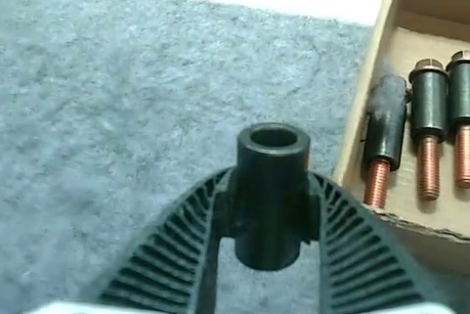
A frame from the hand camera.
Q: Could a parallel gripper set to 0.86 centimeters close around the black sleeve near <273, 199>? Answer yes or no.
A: no
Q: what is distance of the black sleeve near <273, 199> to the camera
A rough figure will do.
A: around 0.11 meters
